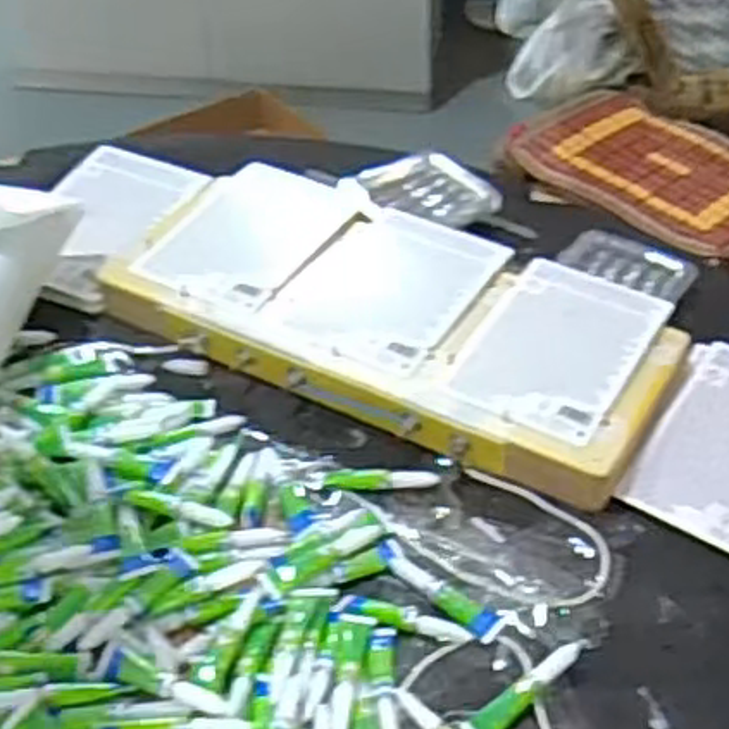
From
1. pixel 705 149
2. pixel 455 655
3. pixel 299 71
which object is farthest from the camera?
pixel 299 71

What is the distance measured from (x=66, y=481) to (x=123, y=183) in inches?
13.78

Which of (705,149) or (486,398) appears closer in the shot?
(486,398)

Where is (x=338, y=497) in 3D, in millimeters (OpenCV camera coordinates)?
(-17, 88, 718)

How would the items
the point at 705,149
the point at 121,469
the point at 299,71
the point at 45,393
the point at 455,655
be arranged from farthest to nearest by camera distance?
the point at 299,71 > the point at 705,149 > the point at 45,393 > the point at 121,469 > the point at 455,655

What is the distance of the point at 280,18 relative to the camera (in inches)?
100.03

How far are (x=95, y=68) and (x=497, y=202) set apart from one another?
1.932 m

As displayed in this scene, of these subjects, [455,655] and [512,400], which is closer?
[455,655]

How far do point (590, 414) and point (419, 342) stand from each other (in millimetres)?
137

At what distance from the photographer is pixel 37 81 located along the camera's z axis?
269.0 cm

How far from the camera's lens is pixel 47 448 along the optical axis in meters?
0.730

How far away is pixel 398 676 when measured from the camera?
61.4cm

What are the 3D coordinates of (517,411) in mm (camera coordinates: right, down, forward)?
(104, 31, 727)

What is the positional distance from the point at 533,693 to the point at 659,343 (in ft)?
0.977

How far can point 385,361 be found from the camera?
0.770 metres

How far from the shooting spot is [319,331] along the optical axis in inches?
31.33

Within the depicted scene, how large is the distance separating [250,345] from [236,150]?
6.072ft

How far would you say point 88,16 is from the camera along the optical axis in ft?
8.486

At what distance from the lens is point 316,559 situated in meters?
0.668

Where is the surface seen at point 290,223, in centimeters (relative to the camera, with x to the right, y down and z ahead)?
(-6.0, -11.5, 90.6)

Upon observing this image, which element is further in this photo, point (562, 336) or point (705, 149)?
point (705, 149)

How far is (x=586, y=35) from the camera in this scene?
1505 mm

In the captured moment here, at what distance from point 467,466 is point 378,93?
197.4cm
